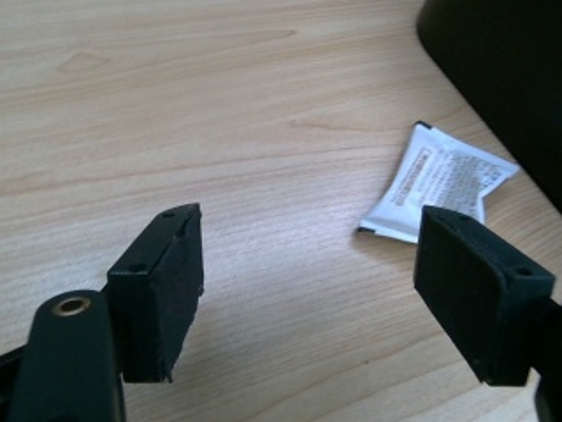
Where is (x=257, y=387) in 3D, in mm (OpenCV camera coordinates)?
(-7, 54, 116)

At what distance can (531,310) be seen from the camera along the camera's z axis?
0.07 m

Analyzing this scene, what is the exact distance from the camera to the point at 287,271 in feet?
0.44

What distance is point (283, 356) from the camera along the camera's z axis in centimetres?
12.1

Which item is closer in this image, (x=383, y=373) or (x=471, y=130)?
(x=383, y=373)

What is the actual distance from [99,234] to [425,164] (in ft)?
0.42

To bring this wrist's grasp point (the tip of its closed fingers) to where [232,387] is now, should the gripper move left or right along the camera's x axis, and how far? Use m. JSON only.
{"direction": "left", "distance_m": 0.022}

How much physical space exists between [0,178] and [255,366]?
4.45 inches

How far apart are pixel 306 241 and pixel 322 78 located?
8.6 cm

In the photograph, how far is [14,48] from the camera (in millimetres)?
166

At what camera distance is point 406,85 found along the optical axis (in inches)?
7.45

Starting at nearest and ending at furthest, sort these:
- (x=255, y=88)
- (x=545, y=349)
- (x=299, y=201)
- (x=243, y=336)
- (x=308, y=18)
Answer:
(x=545, y=349) < (x=243, y=336) < (x=299, y=201) < (x=255, y=88) < (x=308, y=18)

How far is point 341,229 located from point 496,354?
0.259ft

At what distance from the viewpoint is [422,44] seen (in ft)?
0.68

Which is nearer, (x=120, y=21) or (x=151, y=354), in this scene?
(x=151, y=354)

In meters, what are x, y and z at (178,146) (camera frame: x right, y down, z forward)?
(-0.041, -0.026, 0.153)

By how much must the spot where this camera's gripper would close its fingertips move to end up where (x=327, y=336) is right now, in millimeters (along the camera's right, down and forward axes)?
(8, 34, 12)

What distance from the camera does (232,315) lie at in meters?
0.12

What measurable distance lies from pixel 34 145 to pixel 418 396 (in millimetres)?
164

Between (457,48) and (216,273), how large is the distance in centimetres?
15.7

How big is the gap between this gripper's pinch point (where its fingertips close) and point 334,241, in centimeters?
3.2

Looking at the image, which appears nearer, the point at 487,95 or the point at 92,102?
the point at 92,102

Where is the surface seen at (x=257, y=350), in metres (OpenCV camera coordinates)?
(-0.008, 0.044, 0.121)

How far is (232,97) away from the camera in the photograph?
0.556ft

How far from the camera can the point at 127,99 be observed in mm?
161

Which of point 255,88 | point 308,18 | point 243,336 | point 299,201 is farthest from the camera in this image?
point 308,18

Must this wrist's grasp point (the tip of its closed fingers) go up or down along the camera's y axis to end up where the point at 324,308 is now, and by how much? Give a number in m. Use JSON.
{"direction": "down", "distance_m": 0.026}
